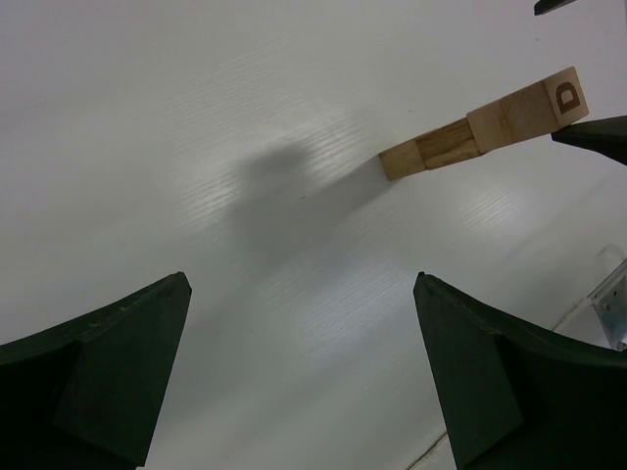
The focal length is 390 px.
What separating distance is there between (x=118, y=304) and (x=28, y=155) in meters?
0.227

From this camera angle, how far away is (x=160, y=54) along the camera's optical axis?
302 mm

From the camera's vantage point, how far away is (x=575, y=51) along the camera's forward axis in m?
0.491

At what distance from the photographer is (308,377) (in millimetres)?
341

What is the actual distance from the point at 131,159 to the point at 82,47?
0.287 ft

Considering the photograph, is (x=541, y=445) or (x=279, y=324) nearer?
(x=541, y=445)

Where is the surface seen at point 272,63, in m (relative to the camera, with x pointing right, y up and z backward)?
(-0.039, 0.152, -0.337)

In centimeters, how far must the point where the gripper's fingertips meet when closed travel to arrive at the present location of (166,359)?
5.4

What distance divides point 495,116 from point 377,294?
191mm

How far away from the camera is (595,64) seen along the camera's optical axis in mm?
504

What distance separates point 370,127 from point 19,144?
0.934 feet

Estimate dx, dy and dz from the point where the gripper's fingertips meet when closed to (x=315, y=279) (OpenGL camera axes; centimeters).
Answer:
(0.6, -2.1, -19.7)

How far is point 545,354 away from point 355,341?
0.300 m

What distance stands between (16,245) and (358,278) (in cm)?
26.8

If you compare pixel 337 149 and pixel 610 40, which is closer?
pixel 337 149

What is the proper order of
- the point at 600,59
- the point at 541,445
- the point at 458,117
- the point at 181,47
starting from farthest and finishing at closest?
1. the point at 600,59
2. the point at 458,117
3. the point at 181,47
4. the point at 541,445

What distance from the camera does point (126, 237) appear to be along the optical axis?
289 millimetres

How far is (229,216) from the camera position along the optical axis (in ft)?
1.047

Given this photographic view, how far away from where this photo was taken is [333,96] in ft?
1.177

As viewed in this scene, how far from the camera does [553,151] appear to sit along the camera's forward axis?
47.0 cm

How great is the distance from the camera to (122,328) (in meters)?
0.101

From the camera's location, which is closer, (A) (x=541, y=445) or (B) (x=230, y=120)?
(A) (x=541, y=445)

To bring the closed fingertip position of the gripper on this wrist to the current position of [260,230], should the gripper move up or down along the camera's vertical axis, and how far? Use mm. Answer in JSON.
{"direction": "up", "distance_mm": 23}

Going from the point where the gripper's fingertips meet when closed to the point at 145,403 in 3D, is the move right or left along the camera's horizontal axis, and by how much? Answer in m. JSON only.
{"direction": "left", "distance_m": 0.045}

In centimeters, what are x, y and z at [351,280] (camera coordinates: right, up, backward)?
(3.2, -4.2, -36.0)

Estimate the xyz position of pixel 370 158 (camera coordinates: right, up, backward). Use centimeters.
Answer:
(5.2, 7.5, -37.1)

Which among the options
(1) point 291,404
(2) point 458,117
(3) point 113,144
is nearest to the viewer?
(3) point 113,144
